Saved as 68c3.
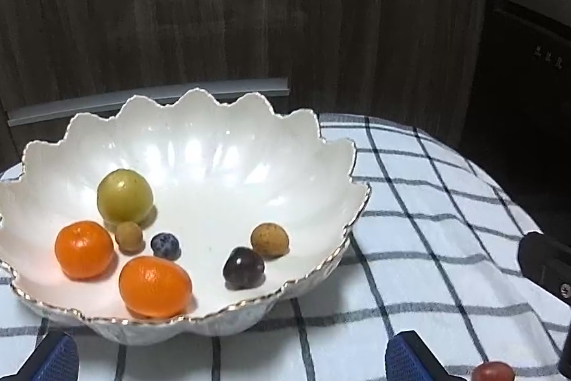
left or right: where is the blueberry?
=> left
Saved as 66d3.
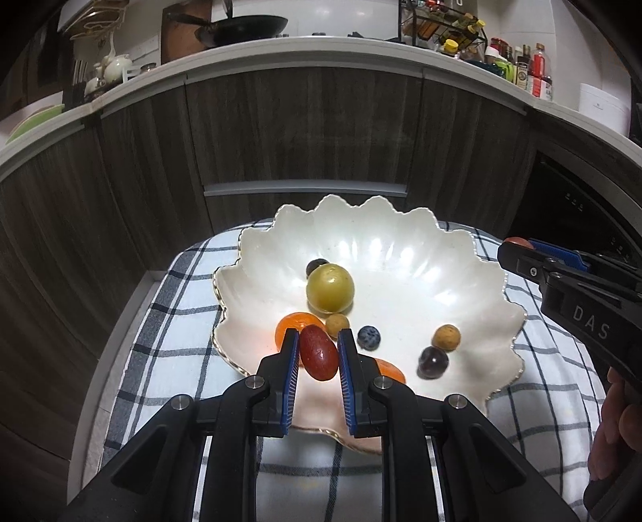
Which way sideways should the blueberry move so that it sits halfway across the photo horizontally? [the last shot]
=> left
